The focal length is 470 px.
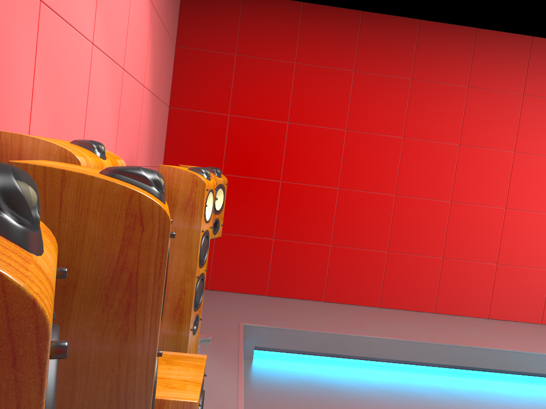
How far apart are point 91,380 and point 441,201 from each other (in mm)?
3845

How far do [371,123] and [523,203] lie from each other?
1535 millimetres

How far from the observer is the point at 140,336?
2.36 ft

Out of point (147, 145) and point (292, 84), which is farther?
point (292, 84)

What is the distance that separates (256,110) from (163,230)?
335 cm

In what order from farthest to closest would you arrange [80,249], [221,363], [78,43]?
[221,363] → [78,43] → [80,249]

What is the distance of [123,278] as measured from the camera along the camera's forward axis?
0.71 meters

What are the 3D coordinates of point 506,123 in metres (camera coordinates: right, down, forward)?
(2.03, -0.70, 4.11)

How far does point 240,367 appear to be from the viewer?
256cm

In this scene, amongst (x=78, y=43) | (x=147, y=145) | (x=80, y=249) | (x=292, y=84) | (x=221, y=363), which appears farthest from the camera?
(x=292, y=84)

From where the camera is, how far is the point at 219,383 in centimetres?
234

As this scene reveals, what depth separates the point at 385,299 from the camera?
416 centimetres

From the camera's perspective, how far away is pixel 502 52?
406 centimetres

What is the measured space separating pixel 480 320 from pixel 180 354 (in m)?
3.25

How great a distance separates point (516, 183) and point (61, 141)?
3.89m

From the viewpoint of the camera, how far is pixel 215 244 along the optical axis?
4.03m

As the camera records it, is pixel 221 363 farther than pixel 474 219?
No

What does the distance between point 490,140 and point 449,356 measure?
74.9 inches

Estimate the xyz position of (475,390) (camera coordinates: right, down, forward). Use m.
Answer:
(1.39, 1.28, 3.25)

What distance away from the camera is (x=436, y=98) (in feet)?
13.3

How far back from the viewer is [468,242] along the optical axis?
4169 mm

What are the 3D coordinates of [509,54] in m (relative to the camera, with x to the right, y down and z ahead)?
(2.03, -1.29, 4.06)

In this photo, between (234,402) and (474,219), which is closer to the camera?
(234,402)
